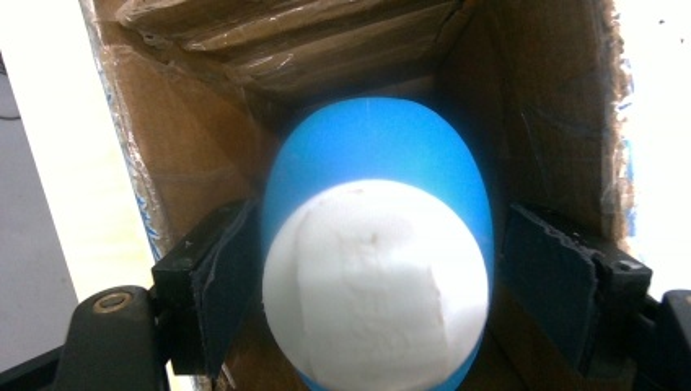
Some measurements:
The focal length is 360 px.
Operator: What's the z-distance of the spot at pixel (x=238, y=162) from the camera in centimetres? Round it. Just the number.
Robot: 13
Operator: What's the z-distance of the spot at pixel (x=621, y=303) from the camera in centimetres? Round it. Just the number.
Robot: 6
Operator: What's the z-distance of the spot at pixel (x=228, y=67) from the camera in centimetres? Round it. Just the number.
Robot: 13
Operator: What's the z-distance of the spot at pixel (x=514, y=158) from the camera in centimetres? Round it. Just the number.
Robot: 11
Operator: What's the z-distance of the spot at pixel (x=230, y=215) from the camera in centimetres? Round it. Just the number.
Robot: 8
